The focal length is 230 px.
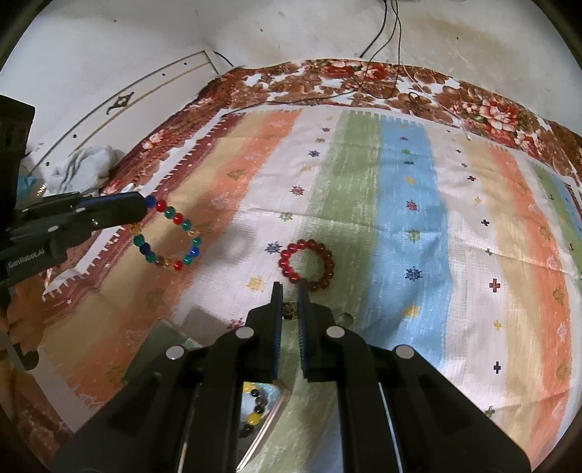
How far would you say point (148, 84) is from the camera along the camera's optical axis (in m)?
0.661

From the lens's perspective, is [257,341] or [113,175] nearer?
[257,341]

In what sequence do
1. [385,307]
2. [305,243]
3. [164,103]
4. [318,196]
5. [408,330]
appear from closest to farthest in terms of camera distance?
[408,330]
[385,307]
[305,243]
[318,196]
[164,103]

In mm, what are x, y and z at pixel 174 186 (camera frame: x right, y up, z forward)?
(-263, 112, 446)

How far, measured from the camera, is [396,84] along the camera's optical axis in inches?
24.50

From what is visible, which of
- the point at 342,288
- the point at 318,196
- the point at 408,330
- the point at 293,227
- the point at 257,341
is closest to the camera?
the point at 257,341

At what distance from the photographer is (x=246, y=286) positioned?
0.905ft

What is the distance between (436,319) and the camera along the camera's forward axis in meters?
0.208

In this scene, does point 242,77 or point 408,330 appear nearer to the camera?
point 408,330

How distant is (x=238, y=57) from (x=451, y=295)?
4.331 ft

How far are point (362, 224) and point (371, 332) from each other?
15.4 centimetres

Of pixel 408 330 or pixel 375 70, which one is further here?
pixel 375 70

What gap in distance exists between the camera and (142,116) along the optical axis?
68.1cm

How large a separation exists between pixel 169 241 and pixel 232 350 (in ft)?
1.083

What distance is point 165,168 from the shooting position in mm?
508

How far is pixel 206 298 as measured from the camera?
26.8 cm

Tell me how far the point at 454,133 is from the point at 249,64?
1.027 meters

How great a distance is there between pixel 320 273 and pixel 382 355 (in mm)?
208

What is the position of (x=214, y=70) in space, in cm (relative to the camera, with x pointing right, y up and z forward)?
(-41.5, 89.7, 91.7)

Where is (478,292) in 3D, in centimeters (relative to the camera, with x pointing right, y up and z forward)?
(24.8, -7.4, 21.2)

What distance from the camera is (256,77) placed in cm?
79.2

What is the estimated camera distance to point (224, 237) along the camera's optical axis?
1.092 ft

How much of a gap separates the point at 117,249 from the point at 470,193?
0.684m
